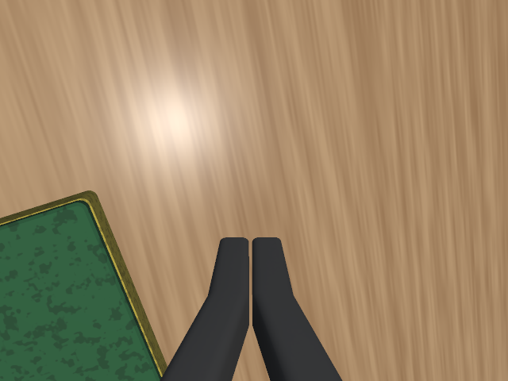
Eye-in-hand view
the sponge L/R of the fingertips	Left
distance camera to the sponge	12.3cm
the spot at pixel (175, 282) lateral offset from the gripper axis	Left: 3.5cm
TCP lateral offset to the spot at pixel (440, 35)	Right: 9.7cm
